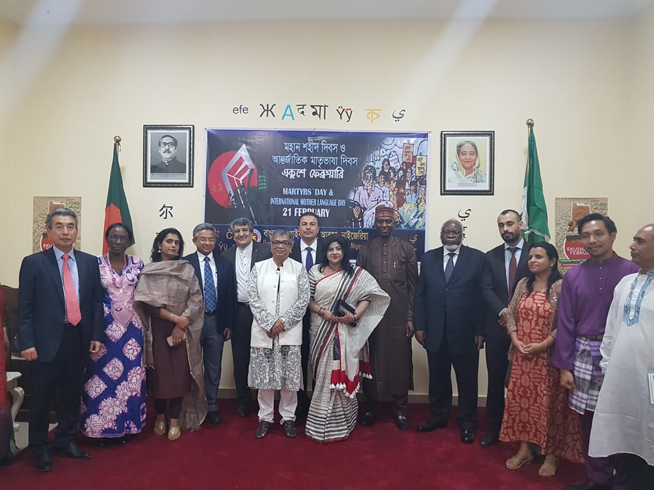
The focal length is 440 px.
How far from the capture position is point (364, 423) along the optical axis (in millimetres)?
3676

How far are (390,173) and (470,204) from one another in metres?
0.85

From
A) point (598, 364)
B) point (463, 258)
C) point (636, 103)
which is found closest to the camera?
point (598, 364)

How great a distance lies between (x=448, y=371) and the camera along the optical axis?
11.9ft

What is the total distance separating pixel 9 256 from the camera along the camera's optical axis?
4547 mm

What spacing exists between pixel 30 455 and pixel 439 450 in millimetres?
2908

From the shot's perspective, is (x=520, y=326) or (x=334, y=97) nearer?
(x=520, y=326)

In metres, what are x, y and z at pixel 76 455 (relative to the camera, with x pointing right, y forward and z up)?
(-1.73, 3.02, -1.46)

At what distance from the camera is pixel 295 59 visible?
4.45 m

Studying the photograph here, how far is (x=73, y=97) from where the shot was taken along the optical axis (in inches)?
179

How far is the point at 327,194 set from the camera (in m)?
4.43

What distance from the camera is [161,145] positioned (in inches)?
176

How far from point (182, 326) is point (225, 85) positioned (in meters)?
2.53

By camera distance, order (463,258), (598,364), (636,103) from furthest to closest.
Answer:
(636,103)
(463,258)
(598,364)

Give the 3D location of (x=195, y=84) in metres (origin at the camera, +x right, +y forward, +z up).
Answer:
(-1.35, 4.50, 1.65)

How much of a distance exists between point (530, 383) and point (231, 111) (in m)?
3.62

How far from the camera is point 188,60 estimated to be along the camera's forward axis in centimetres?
450

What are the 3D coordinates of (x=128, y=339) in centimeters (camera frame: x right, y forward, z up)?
(-146, 321, -69)

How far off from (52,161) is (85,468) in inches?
124

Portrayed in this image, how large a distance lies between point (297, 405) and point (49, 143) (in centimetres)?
368

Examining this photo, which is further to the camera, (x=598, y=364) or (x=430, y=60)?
(x=430, y=60)

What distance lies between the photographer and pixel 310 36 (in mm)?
4449
